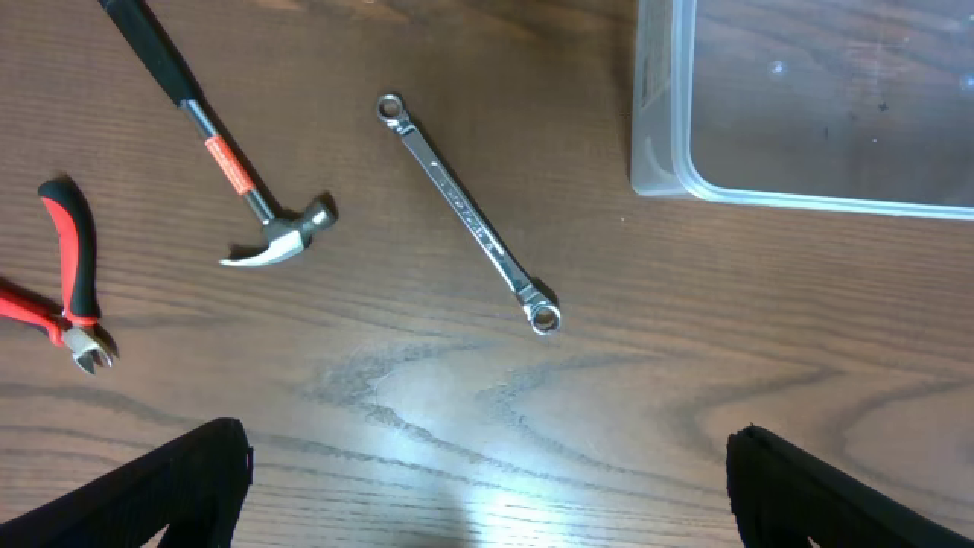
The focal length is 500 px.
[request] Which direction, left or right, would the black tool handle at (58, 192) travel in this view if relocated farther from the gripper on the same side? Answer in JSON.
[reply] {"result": "left"}
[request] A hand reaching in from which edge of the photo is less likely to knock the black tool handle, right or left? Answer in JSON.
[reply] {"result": "right"}
